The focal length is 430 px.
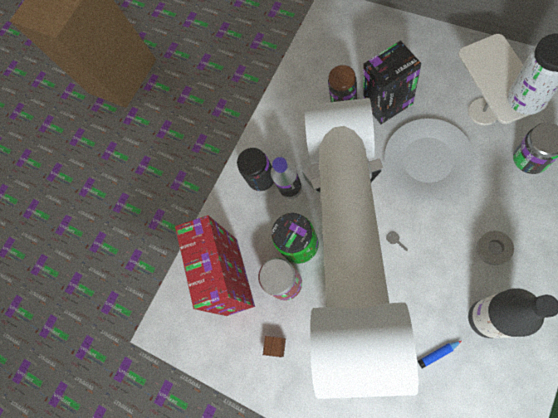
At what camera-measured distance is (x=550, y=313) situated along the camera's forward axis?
559 millimetres

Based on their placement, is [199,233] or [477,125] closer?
[199,233]

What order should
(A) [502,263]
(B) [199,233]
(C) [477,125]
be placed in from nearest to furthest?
(B) [199,233], (A) [502,263], (C) [477,125]

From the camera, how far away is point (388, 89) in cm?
88.5

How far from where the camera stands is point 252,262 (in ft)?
3.189

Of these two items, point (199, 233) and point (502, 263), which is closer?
point (199, 233)

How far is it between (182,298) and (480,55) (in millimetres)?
821

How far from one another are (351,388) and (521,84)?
2.148 ft

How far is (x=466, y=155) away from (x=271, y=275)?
0.507m

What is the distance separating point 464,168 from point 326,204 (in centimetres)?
56.8

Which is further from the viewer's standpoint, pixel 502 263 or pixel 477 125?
pixel 477 125

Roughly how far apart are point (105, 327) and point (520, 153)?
1.662 m

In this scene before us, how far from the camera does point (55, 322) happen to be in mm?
1878

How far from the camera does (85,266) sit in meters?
1.931

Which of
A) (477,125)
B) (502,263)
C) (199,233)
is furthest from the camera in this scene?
(477,125)

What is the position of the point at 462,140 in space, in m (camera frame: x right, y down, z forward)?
(0.413, -0.154, 0.951)

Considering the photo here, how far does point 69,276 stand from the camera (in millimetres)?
1930

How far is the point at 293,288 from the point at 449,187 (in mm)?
408

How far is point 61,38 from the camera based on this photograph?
1.688 m

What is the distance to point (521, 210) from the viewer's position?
0.894 m

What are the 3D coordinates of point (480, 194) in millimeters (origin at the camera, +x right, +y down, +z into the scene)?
(441, -32, 921)

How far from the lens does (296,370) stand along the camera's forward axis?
0.885 metres

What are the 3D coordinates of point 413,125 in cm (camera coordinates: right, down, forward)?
(31.3, -19.3, 98.3)
